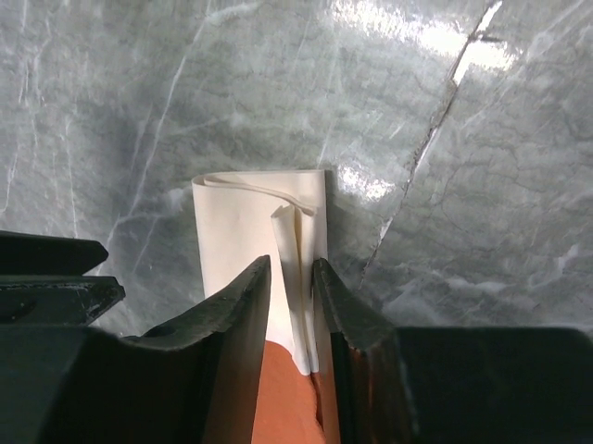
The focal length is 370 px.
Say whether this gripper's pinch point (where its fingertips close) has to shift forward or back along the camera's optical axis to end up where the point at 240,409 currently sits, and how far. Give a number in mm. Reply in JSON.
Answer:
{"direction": "back", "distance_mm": 58}

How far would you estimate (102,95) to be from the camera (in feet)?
0.704

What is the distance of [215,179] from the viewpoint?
0.175 m

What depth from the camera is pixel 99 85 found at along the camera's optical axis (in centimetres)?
21.3

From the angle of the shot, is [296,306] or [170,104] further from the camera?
[170,104]

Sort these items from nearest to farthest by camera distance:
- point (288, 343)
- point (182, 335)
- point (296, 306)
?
point (182, 335)
point (296, 306)
point (288, 343)

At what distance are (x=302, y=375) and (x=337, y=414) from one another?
0.107 m

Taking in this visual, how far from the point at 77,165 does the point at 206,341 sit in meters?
0.242

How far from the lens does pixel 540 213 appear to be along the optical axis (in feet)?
0.361

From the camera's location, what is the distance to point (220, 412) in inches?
2.86

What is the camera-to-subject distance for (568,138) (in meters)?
0.102

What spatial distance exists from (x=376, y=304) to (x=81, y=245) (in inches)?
6.92

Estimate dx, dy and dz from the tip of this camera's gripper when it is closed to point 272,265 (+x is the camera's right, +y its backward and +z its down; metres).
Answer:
(-0.009, -0.016, 0.002)

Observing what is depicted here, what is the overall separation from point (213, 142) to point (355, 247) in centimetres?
8.5

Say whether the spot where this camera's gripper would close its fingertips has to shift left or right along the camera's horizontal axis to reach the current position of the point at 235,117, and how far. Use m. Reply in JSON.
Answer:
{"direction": "left", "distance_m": 0.025}

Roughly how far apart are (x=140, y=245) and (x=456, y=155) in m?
0.199

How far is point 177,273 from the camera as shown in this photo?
0.221 metres

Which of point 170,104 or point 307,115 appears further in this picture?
point 170,104

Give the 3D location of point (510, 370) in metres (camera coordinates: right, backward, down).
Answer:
(0.018, -0.031, 0.013)

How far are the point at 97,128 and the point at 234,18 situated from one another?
0.128m

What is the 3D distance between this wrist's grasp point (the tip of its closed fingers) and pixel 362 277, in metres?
0.030

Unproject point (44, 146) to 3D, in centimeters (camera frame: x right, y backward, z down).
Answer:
(-19.5, -27.1, -5.5)

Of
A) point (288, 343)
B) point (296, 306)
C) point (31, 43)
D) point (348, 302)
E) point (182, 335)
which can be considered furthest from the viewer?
point (31, 43)

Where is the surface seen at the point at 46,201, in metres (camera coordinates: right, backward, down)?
(-0.210, -0.294, -0.015)

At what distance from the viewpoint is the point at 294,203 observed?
151 millimetres

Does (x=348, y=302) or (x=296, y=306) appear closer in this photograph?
(x=348, y=302)

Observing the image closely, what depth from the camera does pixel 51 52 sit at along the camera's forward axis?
23.2cm
